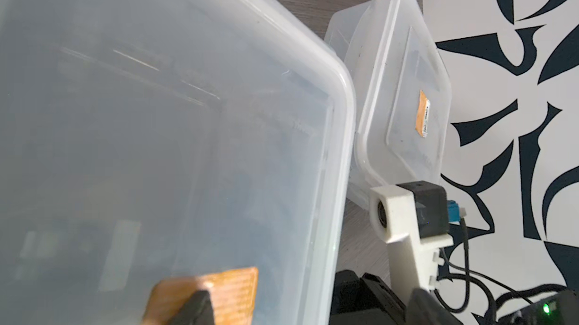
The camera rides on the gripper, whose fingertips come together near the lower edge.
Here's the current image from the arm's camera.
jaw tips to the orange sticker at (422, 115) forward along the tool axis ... 221 mm
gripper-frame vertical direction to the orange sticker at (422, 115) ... down
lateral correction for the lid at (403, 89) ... 89 mm right
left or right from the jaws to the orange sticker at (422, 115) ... right
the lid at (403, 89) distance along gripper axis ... 202 mm
